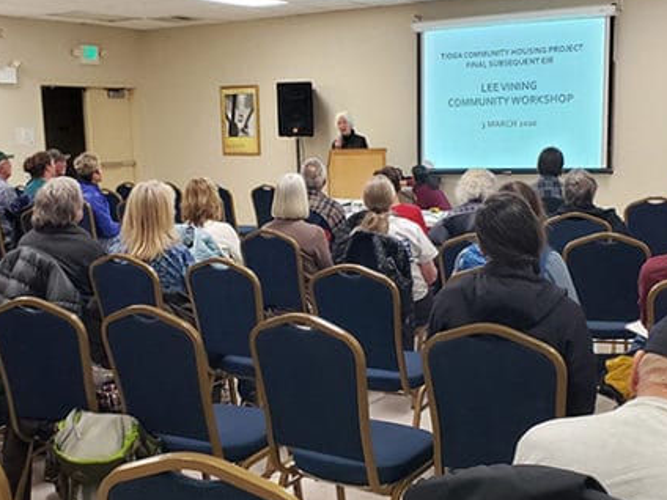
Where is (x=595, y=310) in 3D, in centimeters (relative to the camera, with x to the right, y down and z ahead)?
(137, 32, 467)

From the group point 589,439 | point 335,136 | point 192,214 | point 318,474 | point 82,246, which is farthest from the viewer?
point 335,136

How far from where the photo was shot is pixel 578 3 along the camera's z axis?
9.97 meters

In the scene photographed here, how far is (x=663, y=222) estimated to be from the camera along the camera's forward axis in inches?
255

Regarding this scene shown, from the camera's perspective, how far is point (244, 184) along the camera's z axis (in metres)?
13.2

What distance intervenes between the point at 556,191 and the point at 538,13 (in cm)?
367

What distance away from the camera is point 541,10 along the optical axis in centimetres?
1020

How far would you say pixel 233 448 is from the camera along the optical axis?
10.1 ft

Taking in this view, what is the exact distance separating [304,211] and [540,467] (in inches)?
155

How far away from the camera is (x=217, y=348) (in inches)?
165

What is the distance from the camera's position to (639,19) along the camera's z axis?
9651mm

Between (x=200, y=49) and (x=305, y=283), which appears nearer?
(x=305, y=283)

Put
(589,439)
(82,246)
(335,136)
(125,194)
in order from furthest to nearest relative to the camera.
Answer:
(335,136), (125,194), (82,246), (589,439)

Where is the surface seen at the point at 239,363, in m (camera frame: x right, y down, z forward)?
(-0.43, 0.52, 4.08)

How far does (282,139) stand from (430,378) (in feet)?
33.5

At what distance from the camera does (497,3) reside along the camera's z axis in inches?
416

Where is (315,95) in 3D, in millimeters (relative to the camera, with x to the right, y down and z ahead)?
(-245, -2104, 12194)

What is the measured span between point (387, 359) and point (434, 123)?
25.6 ft

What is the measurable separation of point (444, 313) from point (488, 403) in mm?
457

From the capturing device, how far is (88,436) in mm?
2849

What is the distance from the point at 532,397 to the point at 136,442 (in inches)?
49.8

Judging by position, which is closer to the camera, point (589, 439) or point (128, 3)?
point (589, 439)

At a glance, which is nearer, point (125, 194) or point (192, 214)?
point (192, 214)
